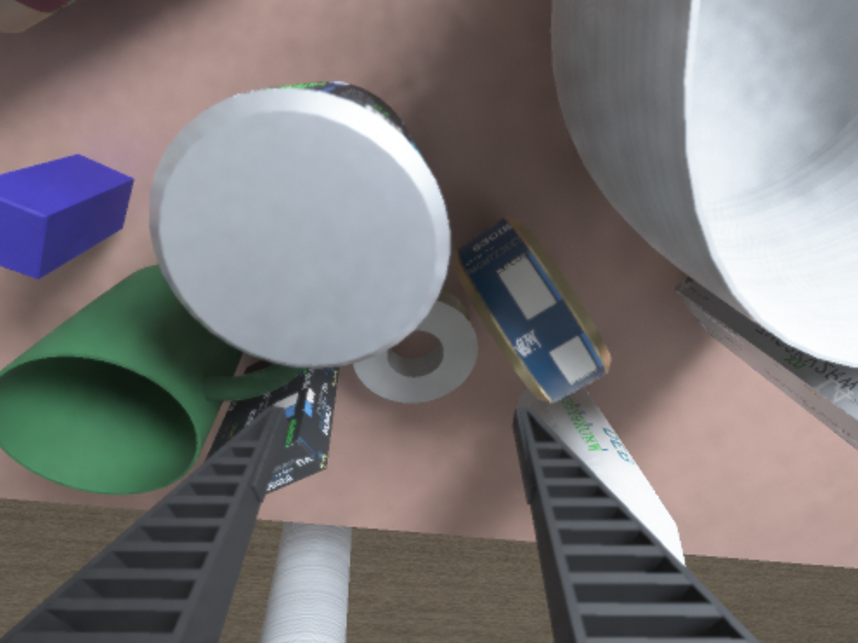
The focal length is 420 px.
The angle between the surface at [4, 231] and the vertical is 90°.
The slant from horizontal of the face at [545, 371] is 0°.
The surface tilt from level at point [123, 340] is 89°.
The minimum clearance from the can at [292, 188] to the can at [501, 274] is 2.2 cm.
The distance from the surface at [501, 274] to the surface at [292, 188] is 9.1 cm.
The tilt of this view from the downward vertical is 31°.
